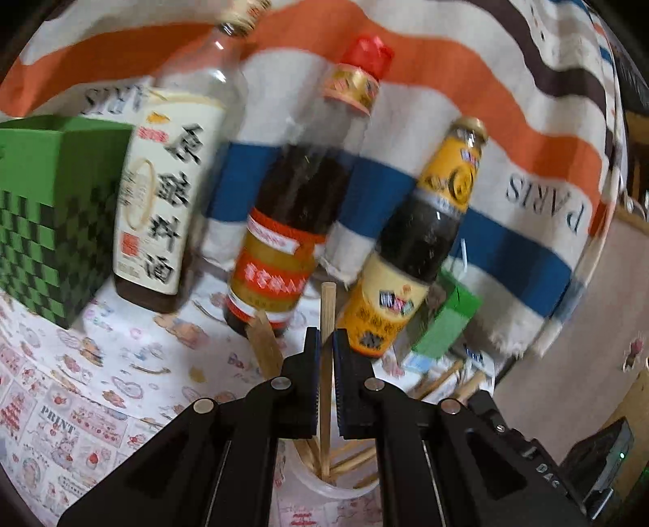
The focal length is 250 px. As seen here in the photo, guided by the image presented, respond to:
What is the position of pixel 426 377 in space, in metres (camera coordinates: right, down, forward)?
(0.119, 0.123, 0.251)

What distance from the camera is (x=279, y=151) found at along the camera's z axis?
160 millimetres

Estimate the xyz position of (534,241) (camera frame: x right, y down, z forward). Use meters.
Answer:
(0.225, -0.031, 0.194)

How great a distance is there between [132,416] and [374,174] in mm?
349

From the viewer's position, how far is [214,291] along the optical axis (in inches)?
8.87

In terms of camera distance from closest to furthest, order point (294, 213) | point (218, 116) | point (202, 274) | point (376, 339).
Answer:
point (218, 116), point (294, 213), point (376, 339), point (202, 274)

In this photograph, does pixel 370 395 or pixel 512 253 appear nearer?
pixel 370 395

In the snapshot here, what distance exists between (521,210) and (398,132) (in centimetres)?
18.7

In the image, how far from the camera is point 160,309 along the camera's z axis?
16.7 centimetres

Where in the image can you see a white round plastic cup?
(325,487)

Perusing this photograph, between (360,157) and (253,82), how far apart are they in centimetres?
11.0

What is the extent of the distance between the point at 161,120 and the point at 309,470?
10.47 inches

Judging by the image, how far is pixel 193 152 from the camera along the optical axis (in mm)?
123

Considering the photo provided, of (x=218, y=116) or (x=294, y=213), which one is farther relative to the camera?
(x=294, y=213)

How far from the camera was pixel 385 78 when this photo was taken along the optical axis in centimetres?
16.9

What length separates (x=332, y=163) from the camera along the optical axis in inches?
6.04

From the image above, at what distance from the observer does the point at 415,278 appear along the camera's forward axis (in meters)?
0.19

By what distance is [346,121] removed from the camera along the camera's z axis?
145 mm
